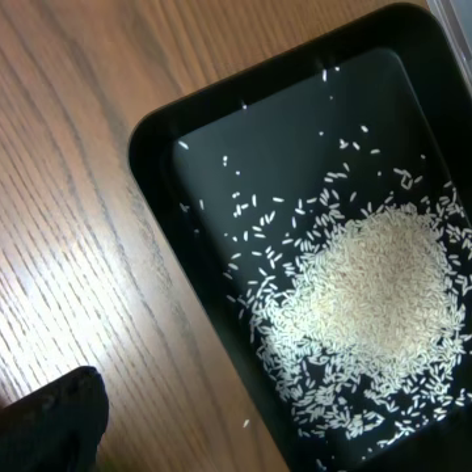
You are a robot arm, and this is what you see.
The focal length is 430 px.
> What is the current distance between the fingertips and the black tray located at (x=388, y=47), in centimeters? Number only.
23.4
